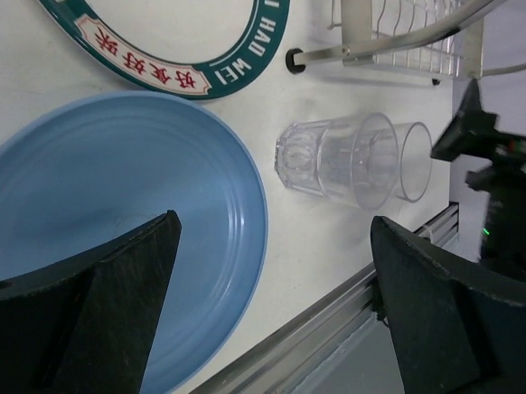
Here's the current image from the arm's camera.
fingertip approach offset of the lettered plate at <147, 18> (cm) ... 14.4
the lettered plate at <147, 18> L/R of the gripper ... left
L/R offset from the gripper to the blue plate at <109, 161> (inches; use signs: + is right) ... -4.1
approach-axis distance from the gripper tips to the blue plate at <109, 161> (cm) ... 6.3
